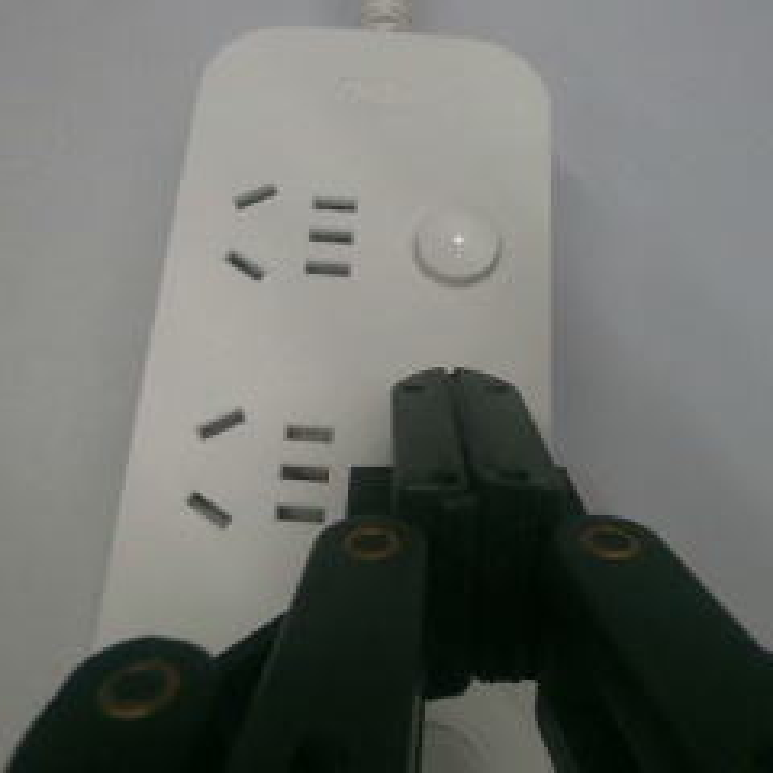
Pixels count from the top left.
The round switch @ (455, 246): how wide? Report lengths in centimetres. Just the number.
Answer: 1.5
From the camera, how far is the round switch @ (455, 246)? Report lengths in centimetres. Just the number.
Answer: 12.2
